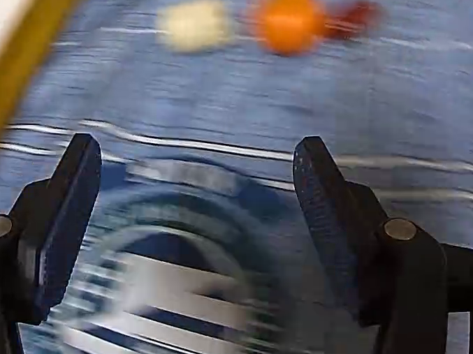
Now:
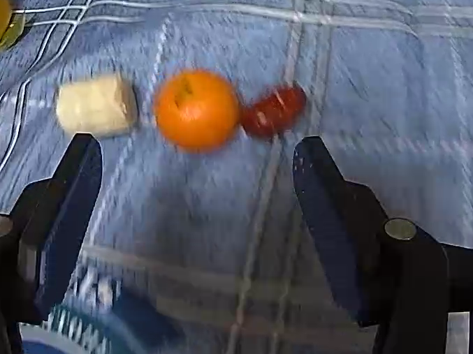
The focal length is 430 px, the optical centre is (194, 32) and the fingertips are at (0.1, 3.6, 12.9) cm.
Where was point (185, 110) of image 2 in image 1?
[276, 24]
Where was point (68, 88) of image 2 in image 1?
[166, 17]
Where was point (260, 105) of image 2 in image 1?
[339, 17]
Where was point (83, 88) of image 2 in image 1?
[181, 15]
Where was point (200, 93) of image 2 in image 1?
[288, 10]
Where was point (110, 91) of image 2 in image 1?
[206, 16]
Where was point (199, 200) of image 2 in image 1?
[295, 96]
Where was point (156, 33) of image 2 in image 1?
out of view
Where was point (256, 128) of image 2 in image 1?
[339, 34]
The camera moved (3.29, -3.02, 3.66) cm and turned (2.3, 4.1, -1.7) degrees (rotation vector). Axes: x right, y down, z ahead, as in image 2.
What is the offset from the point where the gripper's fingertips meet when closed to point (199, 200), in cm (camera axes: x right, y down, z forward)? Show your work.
In image 1: (295, 96)
Lens distortion: too large to triangulate
Estimated depth ~ 17.2 cm
Right of the camera ~ 0.2 cm
Down from the camera ~ 7.1 cm
From the fingertips = (right, down, depth) - fingertips = (0.2, 7.1, 17.2) - (0.1, 3.6, 12.9) = (0.1, 3.5, 4.3) cm
Is that point where the fingertips would close? no
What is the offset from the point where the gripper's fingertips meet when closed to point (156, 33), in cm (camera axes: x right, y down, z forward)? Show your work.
In image 1: out of view, so can't triangulate
Estimated depth ~ 24.4 cm
Right of the camera = (x - centre x) * depth / focal length = (156 - 194) * 24.4 / 430 = -2.2 cm
Down from the camera = (y - centre y) * depth / focal length = (33 - 32) * 24.4 / 430 = 0.1 cm
From the fingertips = (right, down, depth) - fingertips = (-2.2, 0.1, 24.4) - (0.1, 3.6, 12.9) = (-2.3, -3.5, 11.5) cm
Is that point where the fingertips would close? no
